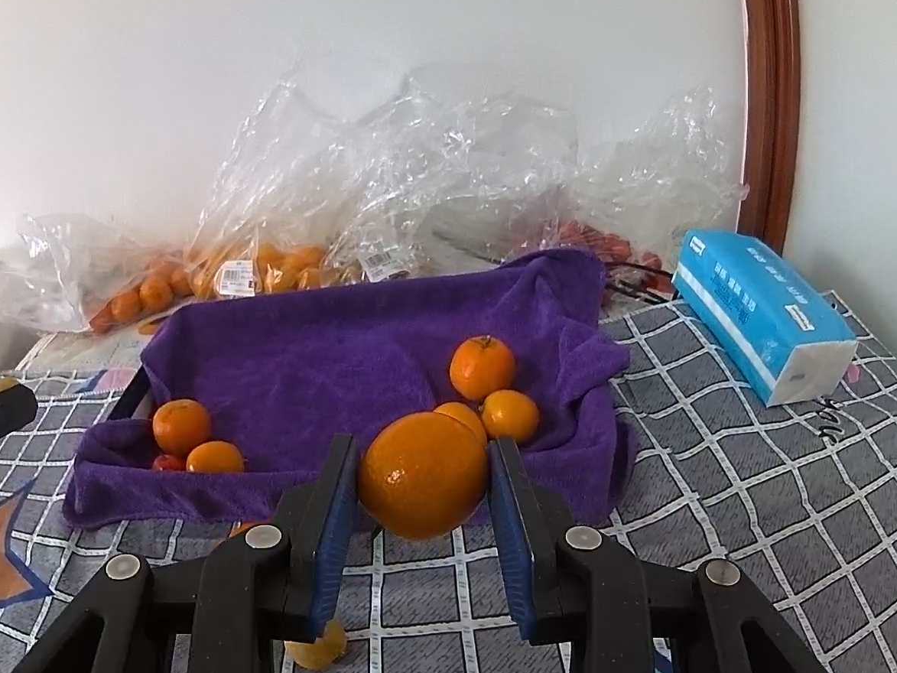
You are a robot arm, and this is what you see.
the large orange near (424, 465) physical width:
3.1 centimeters.
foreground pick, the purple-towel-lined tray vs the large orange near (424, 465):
The large orange.
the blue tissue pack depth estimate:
23.6 centimeters.
